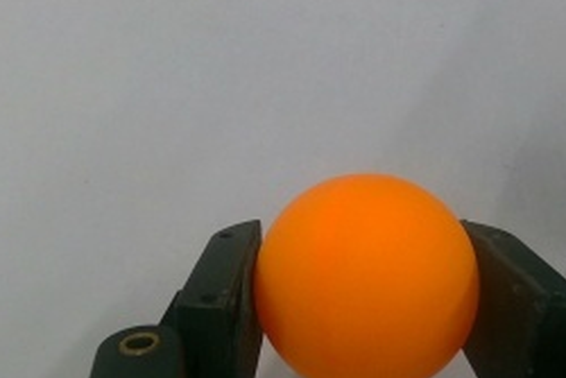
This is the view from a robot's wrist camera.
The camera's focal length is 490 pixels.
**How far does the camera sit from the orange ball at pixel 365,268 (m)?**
0.080 m

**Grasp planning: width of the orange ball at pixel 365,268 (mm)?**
39 mm

